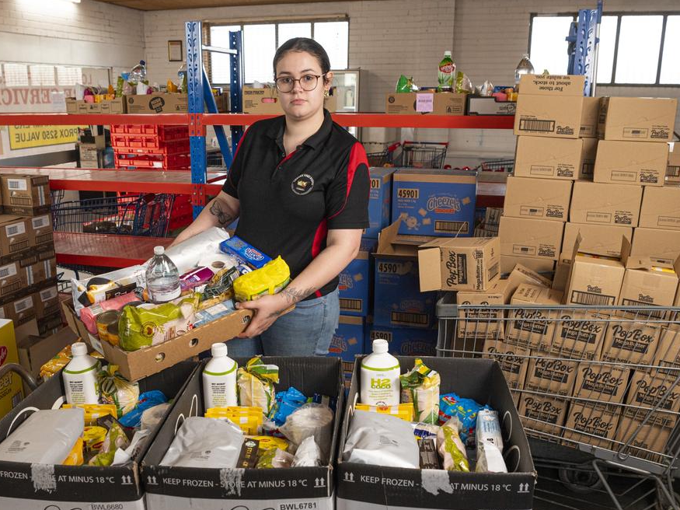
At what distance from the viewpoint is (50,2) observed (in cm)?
1043

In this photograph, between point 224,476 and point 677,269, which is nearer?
point 224,476

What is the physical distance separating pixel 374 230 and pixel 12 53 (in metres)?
8.77

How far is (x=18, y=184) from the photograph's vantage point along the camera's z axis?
409 cm

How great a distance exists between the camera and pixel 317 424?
60.0 inches

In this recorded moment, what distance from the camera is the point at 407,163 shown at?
10.3 meters

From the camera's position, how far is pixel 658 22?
1117 centimetres

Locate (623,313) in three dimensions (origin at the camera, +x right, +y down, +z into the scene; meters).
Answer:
(1.16, 0.24, 2.55)

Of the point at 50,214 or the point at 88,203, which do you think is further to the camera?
the point at 88,203

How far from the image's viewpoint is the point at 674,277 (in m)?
2.49

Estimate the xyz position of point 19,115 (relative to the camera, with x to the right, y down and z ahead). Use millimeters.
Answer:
(-2564, -1117, 4644)

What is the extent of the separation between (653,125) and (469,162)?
28.8 feet

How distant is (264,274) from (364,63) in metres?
11.1

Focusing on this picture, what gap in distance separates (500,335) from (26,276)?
3.26 m

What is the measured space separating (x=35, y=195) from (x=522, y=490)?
3.94m

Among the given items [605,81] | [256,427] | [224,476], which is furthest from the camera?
[605,81]

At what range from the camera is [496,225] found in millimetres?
4294

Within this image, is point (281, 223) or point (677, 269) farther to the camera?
point (677, 269)

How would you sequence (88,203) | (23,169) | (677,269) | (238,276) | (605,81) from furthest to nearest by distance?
(605,81), (88,203), (23,169), (677,269), (238,276)

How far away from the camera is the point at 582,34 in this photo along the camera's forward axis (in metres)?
3.32

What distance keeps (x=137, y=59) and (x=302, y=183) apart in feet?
41.6

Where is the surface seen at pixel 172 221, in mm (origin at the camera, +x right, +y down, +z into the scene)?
(-2147, -433, 7570)

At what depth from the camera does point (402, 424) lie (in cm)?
143
